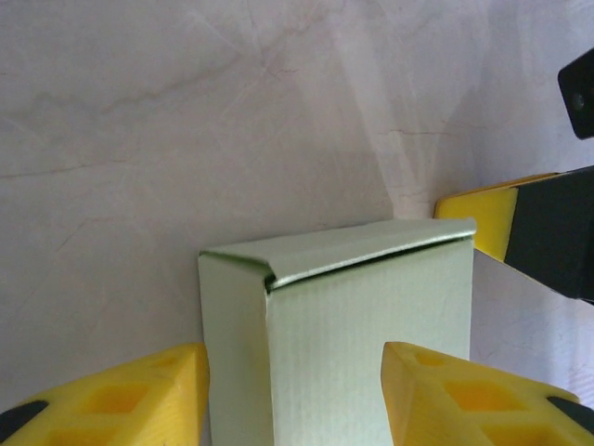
What depth would a depth sensor at the camera report for pixel (x=488, y=33) (mm)? -> about 228 millimetres
Measure the straight-line distance from pixel (x=488, y=33) to pixel (x=507, y=41). (Unit: mm) -> about 27 millimetres
Range to pixel (x=268, y=333) (mm)? -> about 90 millimetres
How far away from the viewer does pixel (x=419, y=342) sit (mm)? -> about 131 millimetres
checking depth order, pixel (x=507, y=41) or pixel (x=251, y=355) nearer the camera? -> pixel (x=251, y=355)
What's the depth of pixel (x=529, y=388) in this frame (mm)? -> about 66 millimetres
